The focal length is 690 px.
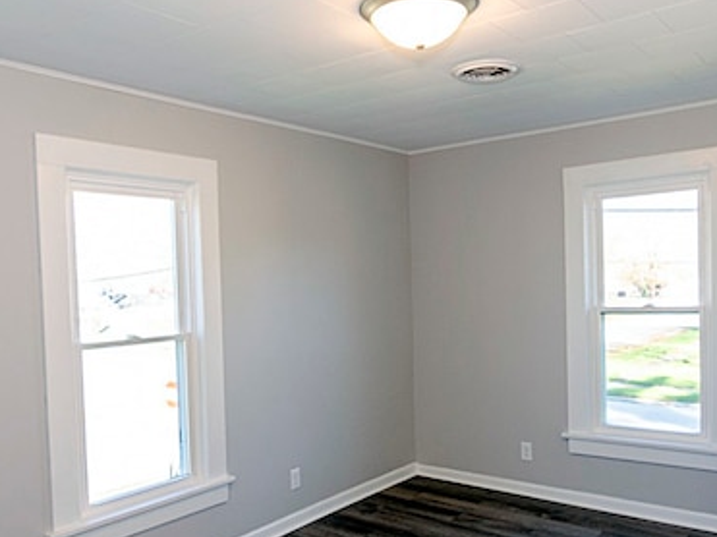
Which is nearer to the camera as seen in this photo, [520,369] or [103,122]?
[103,122]

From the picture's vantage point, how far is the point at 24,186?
280 centimetres

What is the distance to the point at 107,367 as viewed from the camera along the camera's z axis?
3153mm

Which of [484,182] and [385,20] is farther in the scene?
[484,182]

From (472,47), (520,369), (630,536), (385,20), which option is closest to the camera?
(385,20)

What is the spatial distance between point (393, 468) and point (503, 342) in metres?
1.21

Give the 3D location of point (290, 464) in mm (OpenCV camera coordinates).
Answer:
(-411, 1188, 4088)

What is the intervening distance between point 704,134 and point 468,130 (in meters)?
1.31

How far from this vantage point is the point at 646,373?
14.3 feet

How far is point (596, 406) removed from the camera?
176 inches

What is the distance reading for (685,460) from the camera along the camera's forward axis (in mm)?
4147

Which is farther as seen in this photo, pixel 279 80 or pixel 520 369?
pixel 520 369

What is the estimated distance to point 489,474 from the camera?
4.88 meters

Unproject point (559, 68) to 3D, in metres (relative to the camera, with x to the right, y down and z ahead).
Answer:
(0.89, -0.89, 3.24)

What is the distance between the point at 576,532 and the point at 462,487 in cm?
99

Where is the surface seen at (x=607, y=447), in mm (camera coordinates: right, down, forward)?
(1550, 1126, 4397)

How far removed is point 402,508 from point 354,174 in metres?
2.23

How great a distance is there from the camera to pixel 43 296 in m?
2.83

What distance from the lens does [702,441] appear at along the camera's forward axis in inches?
162

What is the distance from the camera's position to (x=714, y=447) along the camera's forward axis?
4.06 metres

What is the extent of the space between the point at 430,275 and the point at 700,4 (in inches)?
111

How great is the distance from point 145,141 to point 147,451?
152cm

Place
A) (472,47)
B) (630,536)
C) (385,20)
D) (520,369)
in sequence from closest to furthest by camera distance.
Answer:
(385,20) < (472,47) < (630,536) < (520,369)
